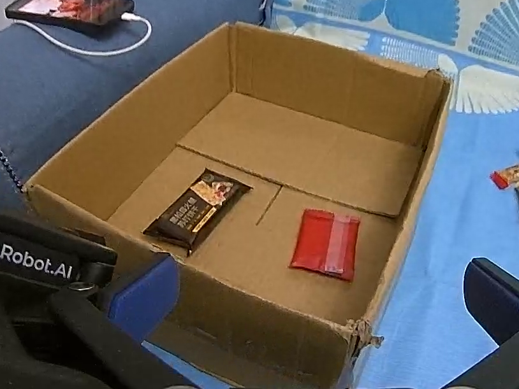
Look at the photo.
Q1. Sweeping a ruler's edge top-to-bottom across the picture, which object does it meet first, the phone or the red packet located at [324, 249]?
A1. The phone

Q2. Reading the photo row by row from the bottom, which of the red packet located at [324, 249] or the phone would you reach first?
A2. The red packet

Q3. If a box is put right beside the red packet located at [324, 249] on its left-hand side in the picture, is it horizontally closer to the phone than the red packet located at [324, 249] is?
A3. Yes

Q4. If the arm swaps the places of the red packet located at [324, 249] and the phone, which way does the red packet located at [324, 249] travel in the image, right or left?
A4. Left

